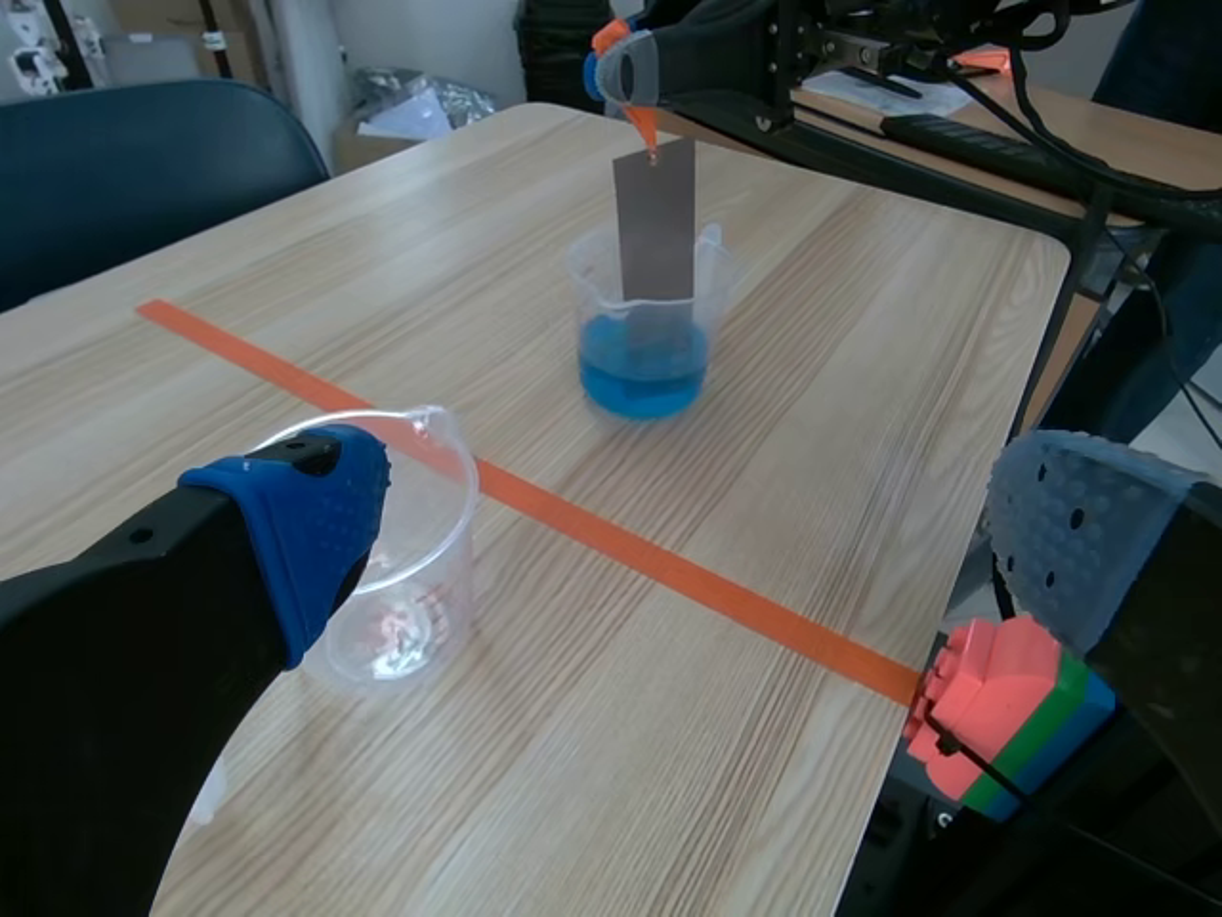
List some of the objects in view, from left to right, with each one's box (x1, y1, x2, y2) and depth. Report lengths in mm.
dark blue chair: [0, 80, 328, 311]; 608 mm
orange tape strip: [137, 300, 920, 707]; 335 mm
cardboard box: [332, 113, 420, 174]; 2161 mm
clear plastic beaker: [567, 224, 741, 418]; 404 mm
black keyboard: [880, 115, 1222, 243]; 712 mm

